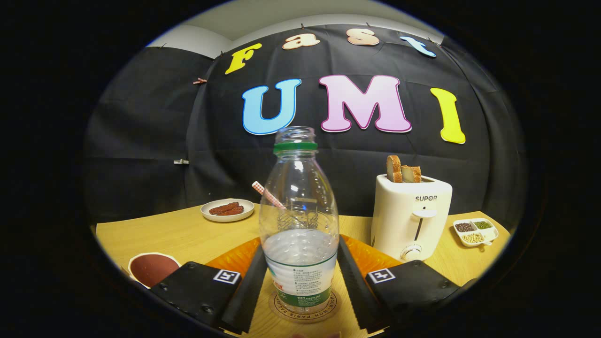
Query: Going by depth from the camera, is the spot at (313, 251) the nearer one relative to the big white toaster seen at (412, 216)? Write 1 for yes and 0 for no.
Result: 1
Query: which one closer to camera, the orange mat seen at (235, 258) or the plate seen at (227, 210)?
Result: The orange mat, I think.
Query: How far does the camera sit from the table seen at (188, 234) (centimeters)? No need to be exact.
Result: Depth: 31 centimeters.
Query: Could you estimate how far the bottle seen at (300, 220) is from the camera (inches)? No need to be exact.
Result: Its depth is about 4 inches.
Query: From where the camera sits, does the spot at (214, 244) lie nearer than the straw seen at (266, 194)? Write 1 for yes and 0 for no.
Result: 0
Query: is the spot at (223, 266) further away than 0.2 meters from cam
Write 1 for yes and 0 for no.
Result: 0
